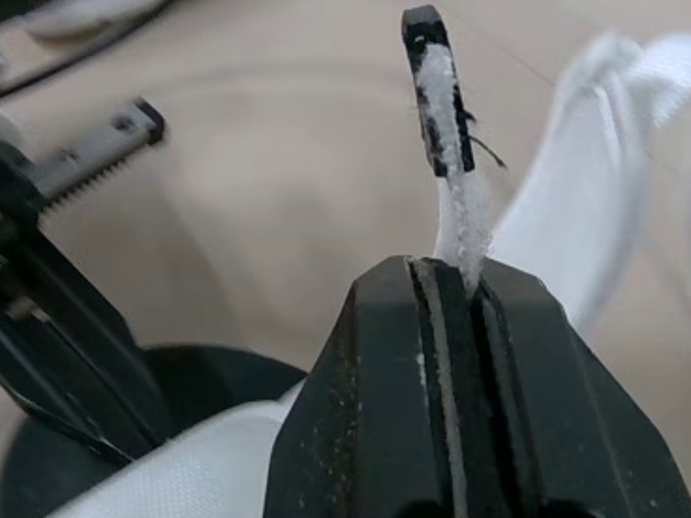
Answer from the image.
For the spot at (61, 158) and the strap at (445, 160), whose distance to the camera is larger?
the spot at (61, 158)

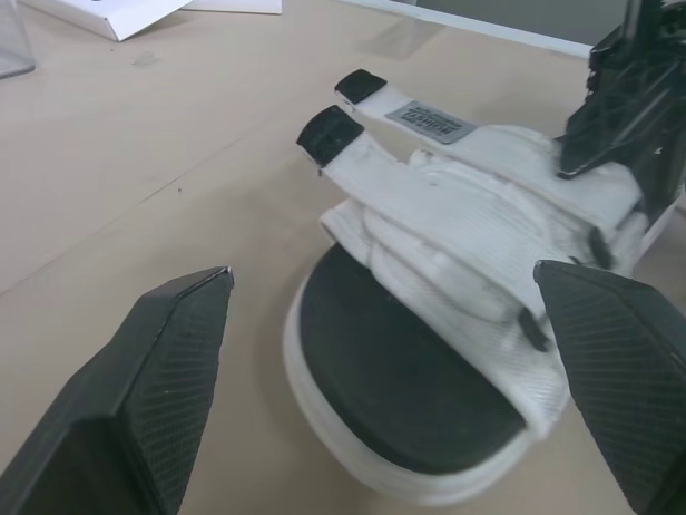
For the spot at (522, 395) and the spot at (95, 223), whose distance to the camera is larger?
the spot at (95, 223)

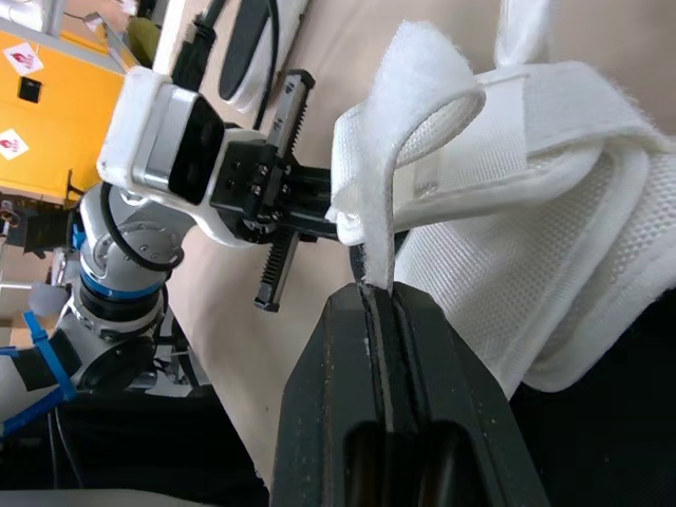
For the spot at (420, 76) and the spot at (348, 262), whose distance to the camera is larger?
the spot at (348, 262)

